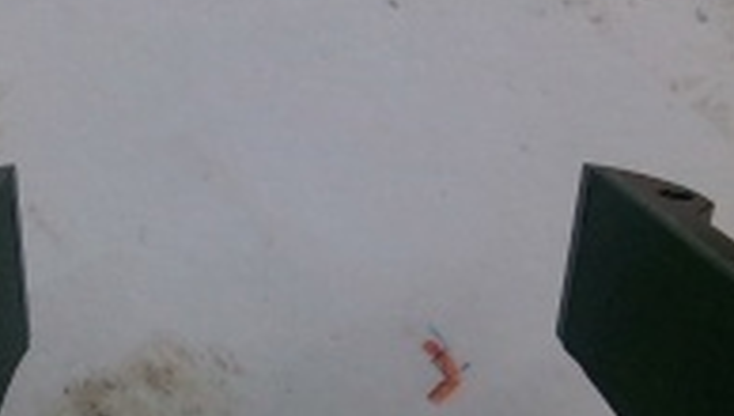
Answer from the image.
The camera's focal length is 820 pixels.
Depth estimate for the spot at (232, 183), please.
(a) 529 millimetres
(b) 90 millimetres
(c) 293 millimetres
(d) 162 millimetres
(d)
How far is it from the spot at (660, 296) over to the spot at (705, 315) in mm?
7 millimetres
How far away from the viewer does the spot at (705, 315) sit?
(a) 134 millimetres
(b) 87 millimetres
(b)
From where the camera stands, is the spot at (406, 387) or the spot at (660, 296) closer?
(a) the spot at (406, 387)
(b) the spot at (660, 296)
(b)
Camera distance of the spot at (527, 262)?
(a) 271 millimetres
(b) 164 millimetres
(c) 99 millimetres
(b)
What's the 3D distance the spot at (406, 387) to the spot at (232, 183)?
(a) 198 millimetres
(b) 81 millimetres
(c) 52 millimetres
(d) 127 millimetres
(c)
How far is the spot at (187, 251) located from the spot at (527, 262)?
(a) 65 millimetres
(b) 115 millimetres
(a)
